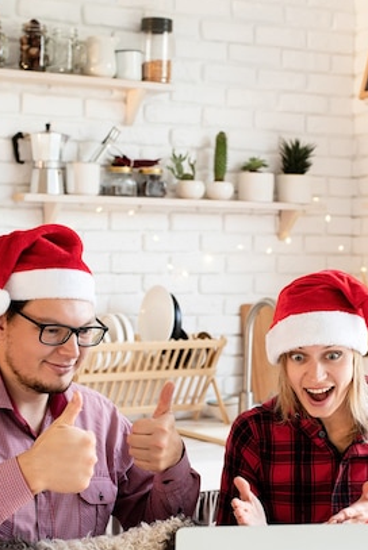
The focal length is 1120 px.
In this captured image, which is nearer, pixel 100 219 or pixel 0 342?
pixel 0 342

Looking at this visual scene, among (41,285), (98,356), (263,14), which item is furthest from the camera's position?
(263,14)

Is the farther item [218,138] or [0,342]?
[218,138]

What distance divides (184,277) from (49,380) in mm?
1884

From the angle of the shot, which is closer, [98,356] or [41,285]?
[41,285]

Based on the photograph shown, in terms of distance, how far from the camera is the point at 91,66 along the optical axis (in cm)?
378

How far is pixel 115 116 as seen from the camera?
398 cm

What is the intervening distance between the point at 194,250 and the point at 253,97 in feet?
2.03

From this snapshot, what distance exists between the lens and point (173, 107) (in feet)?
13.4

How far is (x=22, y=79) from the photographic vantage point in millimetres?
3690

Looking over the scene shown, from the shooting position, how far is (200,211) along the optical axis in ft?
13.6

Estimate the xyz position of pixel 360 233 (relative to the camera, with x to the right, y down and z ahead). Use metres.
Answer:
(0.70, -0.17, 4.42)

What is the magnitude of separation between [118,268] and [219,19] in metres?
0.99

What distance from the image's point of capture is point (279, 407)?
2.46 m

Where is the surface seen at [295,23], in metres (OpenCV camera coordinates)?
(0.42, -0.96, 4.30)

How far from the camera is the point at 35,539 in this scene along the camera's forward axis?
7.36 feet

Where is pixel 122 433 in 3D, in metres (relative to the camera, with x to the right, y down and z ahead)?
(-0.14, 0.36, 2.52)

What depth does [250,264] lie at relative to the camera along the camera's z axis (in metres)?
4.25

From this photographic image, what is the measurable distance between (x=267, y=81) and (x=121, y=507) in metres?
2.20

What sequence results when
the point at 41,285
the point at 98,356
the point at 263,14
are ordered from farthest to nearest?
the point at 263,14
the point at 98,356
the point at 41,285

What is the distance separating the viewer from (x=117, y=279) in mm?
3986

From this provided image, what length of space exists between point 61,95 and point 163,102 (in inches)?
15.4

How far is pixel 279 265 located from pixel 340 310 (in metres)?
1.87
